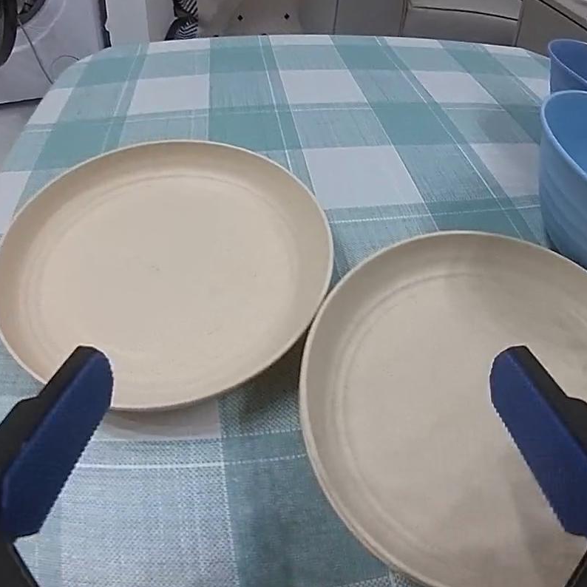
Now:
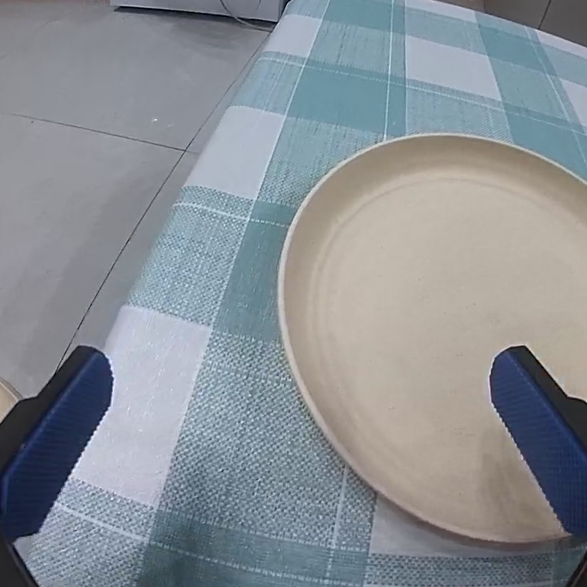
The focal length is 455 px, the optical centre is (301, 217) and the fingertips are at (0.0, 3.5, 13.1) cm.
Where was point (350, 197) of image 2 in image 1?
[49, 214]
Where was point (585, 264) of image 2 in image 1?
[248, 211]
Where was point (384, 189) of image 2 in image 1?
[77, 204]
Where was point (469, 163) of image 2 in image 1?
[143, 165]
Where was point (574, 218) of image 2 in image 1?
[237, 179]
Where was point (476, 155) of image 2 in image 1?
[148, 158]
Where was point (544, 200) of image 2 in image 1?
[211, 174]
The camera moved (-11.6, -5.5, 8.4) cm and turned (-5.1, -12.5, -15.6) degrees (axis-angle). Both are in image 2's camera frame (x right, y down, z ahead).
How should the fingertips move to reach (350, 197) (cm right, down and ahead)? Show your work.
Same point in image 1: (49, 214)
Lens distortion: too large to triangulate
Depth: about 20.8 cm
Right of the camera = (x - centre x) * depth / focal length = (350 - 301) * 20.8 / 455 = 2.2 cm
Down from the camera = (y - centre y) * depth / focal length = (197 - 217) * 20.8 / 455 = -0.9 cm
Offset = (right, down, depth) - fingertips = (2.2, -0.9, 20.8) - (0.0, 3.5, 13.1) = (2.2, -4.4, 7.7) cm
If I closed now, would that point be between the fingertips? no
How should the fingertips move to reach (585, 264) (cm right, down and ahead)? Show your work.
Same point in image 1: (248, 211)
Lens distortion: too large to triangulate
Depth: about 20.6 cm
Right of the camera: about 15.0 cm
Down from the camera: about 2.5 cm
Offset = (right, down, depth) - fingertips = (15.0, 2.5, 20.6) - (0.0, 3.5, 13.1) = (15.0, -1.0, 7.5) cm
If I closed now, would that point be between the fingertips? no
